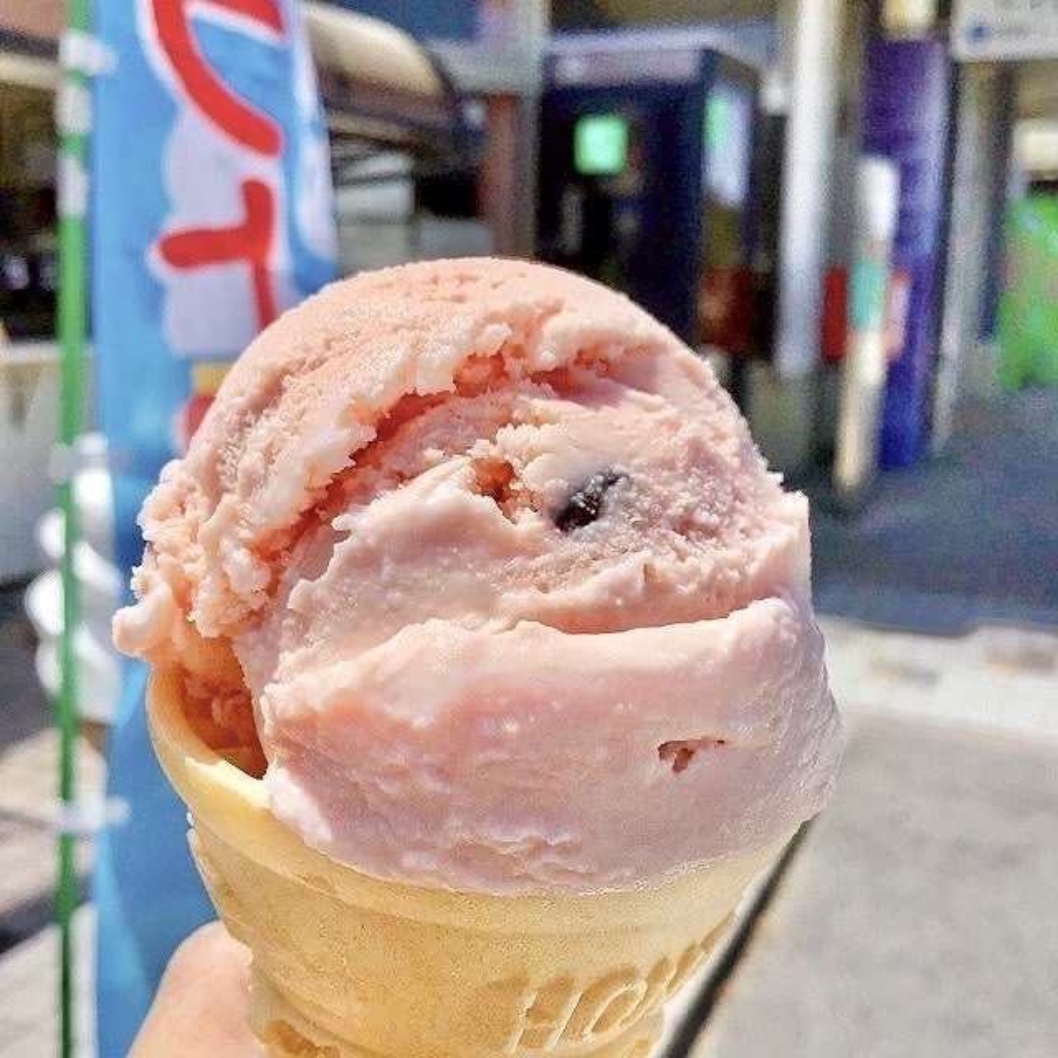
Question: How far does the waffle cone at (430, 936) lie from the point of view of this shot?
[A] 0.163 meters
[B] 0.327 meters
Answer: A

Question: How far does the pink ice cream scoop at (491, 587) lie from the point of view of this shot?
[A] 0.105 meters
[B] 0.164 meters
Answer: B

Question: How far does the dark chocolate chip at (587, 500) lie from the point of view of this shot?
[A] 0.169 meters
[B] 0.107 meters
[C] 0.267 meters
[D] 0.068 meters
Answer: A

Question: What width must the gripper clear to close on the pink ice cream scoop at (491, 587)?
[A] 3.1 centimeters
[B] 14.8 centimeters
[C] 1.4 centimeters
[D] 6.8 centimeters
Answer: D

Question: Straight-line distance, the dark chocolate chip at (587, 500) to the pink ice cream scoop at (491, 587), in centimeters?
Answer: 1.3 centimeters

